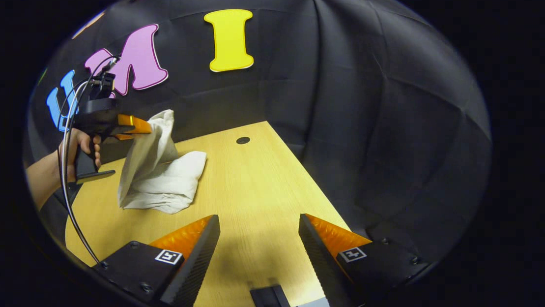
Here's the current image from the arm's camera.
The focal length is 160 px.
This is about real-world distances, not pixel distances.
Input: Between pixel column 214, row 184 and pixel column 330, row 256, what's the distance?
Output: 40.1 centimetres
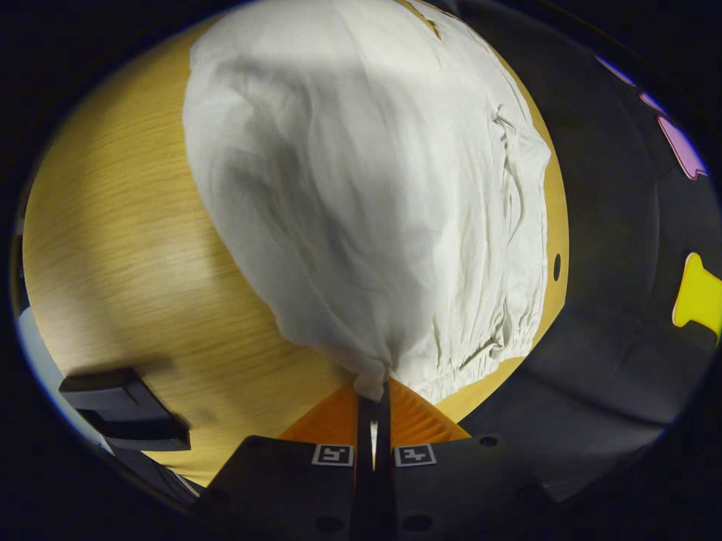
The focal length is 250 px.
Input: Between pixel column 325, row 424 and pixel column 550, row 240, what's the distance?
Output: 42.4 centimetres
